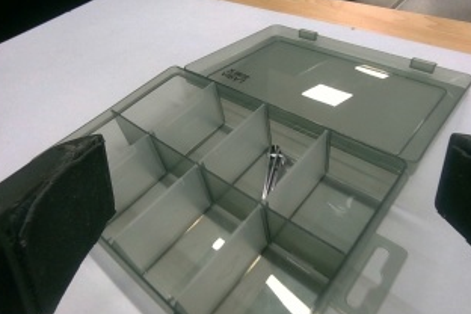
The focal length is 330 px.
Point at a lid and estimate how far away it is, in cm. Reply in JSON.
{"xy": [381, 95], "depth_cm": 26.8}
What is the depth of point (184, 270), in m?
0.191
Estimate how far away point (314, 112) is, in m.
0.266
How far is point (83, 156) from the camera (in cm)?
7.5
